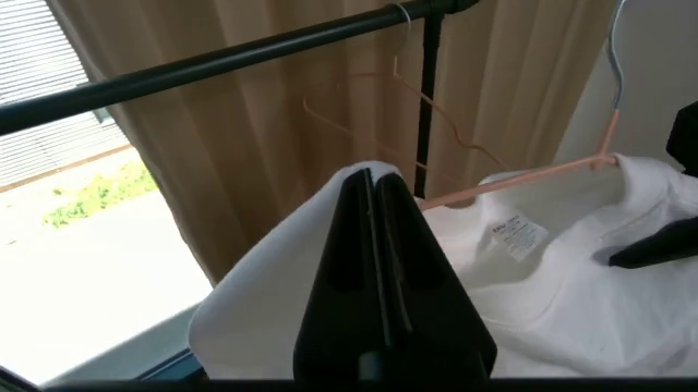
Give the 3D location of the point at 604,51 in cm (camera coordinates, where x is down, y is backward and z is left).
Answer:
(-36.2, -87.1, -63.7)

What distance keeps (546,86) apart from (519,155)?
0.681ft

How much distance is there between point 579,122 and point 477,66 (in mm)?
521

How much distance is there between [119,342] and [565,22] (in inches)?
67.40

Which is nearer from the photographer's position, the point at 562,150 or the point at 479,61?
the point at 479,61

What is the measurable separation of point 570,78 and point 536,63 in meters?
0.173

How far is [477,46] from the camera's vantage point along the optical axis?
647 millimetres

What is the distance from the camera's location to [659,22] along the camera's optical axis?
770 millimetres

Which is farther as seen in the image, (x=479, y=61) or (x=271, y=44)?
(x=479, y=61)

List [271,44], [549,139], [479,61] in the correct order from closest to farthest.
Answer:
[271,44]
[479,61]
[549,139]

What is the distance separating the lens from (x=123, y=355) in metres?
1.304

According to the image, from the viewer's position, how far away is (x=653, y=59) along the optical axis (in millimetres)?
804

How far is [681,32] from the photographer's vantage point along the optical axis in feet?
2.457

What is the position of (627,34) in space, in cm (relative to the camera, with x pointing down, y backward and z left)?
(-38.0, -81.9, -65.2)

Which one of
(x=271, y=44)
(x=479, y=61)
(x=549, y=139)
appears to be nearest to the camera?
(x=271, y=44)

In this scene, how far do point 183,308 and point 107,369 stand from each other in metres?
0.311

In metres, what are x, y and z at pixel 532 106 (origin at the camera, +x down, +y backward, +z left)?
(-0.224, -0.862, -0.454)

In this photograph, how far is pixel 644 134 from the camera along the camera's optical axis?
898 mm

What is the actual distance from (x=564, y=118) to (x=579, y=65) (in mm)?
149

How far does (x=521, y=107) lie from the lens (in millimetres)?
841

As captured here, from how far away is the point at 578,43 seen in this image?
0.801 m

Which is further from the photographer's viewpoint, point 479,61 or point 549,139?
point 549,139

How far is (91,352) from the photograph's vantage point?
4.237 ft
